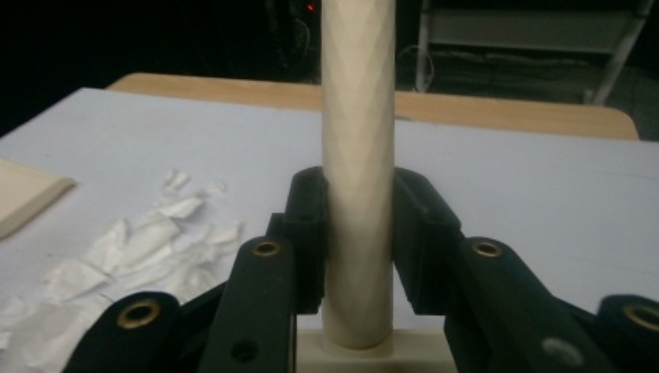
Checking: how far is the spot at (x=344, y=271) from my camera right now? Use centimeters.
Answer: 9.0 centimeters
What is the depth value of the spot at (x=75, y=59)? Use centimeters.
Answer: 112.1 centimeters
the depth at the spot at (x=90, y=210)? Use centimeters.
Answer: 35.1 centimeters
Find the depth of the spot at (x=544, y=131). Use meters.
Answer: 0.377 meters
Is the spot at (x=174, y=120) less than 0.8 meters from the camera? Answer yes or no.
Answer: Yes
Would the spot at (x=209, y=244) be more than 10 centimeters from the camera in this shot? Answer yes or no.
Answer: Yes
